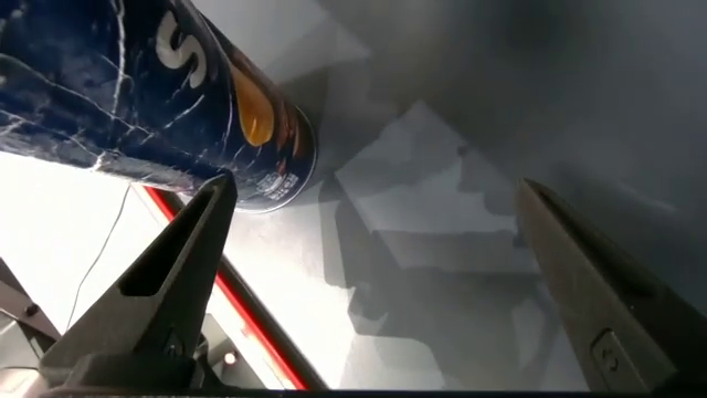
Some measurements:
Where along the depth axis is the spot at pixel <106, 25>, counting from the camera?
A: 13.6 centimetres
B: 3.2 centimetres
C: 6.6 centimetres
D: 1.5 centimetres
C
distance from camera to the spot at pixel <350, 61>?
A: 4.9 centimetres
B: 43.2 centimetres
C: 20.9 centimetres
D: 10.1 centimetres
C
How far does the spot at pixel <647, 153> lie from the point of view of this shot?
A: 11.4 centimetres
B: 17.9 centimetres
B
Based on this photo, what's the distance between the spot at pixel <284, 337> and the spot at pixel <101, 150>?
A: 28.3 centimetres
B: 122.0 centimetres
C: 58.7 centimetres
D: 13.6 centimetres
D
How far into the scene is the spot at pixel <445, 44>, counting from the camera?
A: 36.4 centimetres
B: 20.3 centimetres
B
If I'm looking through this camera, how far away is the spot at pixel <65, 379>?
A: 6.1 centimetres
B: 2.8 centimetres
A
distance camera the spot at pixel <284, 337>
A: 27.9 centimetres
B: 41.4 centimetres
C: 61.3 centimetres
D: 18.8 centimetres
D
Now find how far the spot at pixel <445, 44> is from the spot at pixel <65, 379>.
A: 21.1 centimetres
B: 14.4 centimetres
A
